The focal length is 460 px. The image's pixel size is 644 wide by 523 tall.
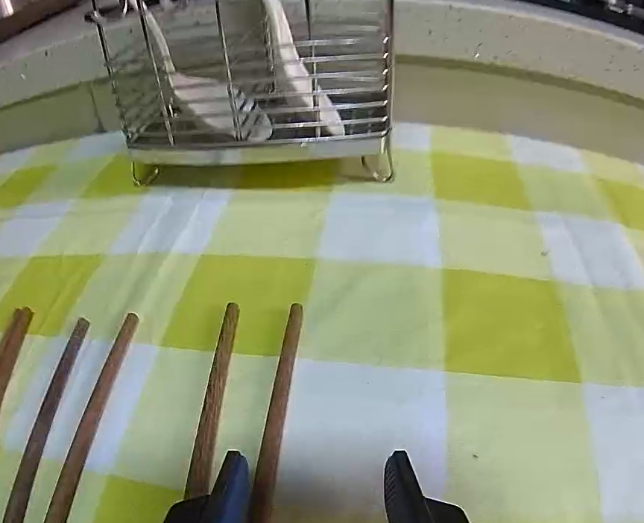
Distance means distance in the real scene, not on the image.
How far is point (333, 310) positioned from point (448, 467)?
81 millimetres

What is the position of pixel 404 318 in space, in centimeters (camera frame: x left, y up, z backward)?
(-3.4, -2.3, -18.5)

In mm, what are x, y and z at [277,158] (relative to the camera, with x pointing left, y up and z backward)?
(23, 56, -244)

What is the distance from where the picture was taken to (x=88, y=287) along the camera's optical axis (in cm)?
21.1

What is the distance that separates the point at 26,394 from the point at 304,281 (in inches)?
5.29

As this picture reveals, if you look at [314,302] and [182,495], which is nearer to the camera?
[182,495]

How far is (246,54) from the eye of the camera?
219 millimetres

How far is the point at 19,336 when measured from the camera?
0.19 metres

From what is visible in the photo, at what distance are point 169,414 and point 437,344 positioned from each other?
0.11m

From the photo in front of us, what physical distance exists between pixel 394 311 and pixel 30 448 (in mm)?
159

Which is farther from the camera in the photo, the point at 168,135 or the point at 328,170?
the point at 328,170

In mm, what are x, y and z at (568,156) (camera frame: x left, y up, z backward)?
(-177, 84, -297)

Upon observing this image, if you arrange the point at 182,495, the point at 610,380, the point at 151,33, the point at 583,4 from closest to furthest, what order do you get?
the point at 182,495, the point at 610,380, the point at 151,33, the point at 583,4

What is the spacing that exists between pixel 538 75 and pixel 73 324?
1.035ft

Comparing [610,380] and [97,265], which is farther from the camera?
[97,265]

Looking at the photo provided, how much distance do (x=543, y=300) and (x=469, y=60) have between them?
0.17m

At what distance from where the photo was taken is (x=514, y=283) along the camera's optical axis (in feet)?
0.65

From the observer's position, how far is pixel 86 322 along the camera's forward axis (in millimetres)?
191

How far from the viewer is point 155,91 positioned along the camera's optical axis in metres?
0.23

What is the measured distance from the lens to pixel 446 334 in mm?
178

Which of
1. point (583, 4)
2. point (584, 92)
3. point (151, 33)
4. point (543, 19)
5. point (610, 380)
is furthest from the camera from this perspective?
point (583, 4)

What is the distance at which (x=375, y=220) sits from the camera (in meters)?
0.24

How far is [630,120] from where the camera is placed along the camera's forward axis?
277 mm
